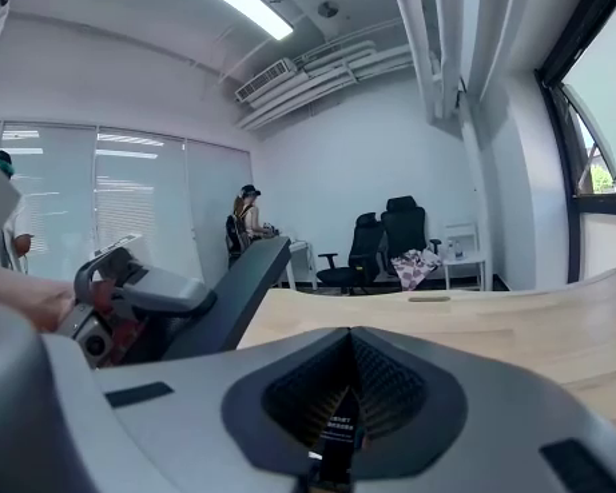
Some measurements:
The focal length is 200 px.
Query: Let me know the depth of the handset seen at <245, 281>. (in feet) Answer in a sentence.
Result: From the viewpoint of this photo, the handset seen at <245, 281> is 0.6 feet away.
Query: Am I right that the spot at pixel <405, 60> is closer to the camera than the spot at pixel <278, 209>, or not? True or false?
Result: true
Query: For the log: distance between the spot at pixel <187, 139> and the handset seen at <245, 281> in feet? Answer in a sentence.
Result: The Euclidean distance from the spot at pixel <187, 139> to the handset seen at <245, 281> measures 10.4 feet.
Query: What's the straight distance from the spot at pixel <469, 94> over to the spot at pixel <341, 189> in feet? Answer in a sentence.
Result: The 3D distance between the spot at pixel <469, 94> and the spot at pixel <341, 189> comes to 6.2 feet.
Query: Distance to the spot at pixel <341, 189> exceeds distance to the spot at pixel <469, 130> by how much in feet? Answer in a sentence.
Result: Relative to the camera, the spot at pixel <341, 189> is deeper than the spot at pixel <469, 130> by 4.5 feet.
